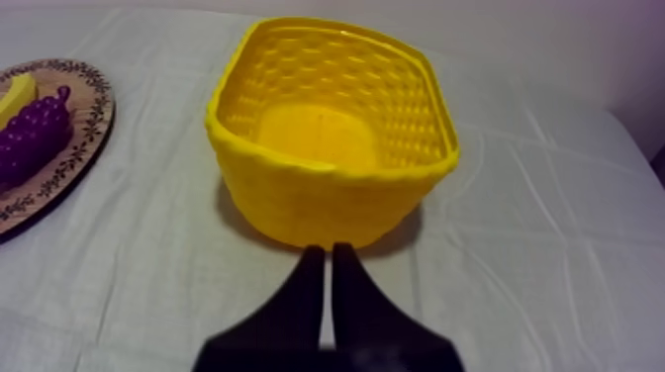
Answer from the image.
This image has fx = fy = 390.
Between point (556, 58) and point (423, 299), how far is it? (Unit: cm) Roughly is fine.
58 cm

Estimate the camera's range to point (556, 58). (Unit: cm) Roughly is fine.
62 cm

Work out how far point (476, 259) is from the camera's viewpoint. (Unit: cm) Roughly is fine.
34 cm

Pick the farther one: point (423, 299) or point (214, 58).
point (214, 58)

Camera-to-point (531, 222) range? (Unit: cm) Roughly is fine.
39 cm

Depth of point (466, 170) from the viewer? (Unit: cm) Roughly is fine.
42 cm

How far is point (20, 81) from me, looking through this camera? (Unit: cm) Roughly is fine.
32 cm

